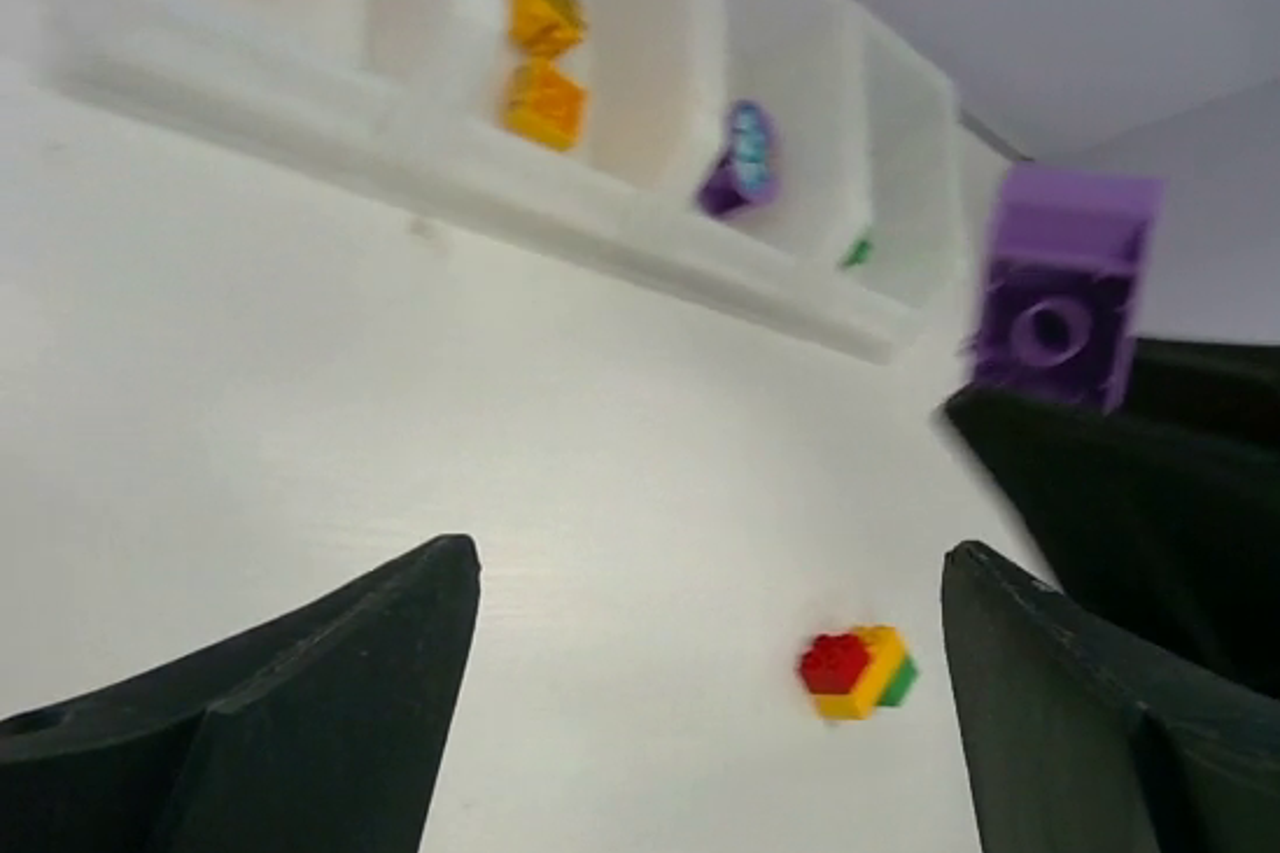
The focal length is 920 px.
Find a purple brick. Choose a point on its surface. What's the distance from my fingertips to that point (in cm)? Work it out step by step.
Where the fingertips would meet: pixel (703, 558), depth ≈ 14.9 cm
Purple brick: pixel (1068, 231), depth ≈ 17.9 cm
Ahead = object depth − fingertip depth = 17.9 − 14.9 = 3.0 cm
Right of the fingertips ≈ 7.1 cm
Down from the fingertips ≈ -6.1 cm
Total distance = √(ahead² + right² + down²) = √(3.0² + 7.1² + (-6.1)²) = 9.8 cm
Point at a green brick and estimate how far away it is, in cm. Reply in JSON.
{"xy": [903, 679], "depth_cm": 56.2}
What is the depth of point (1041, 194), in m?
0.182
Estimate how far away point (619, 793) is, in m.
0.430
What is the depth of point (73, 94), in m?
0.305
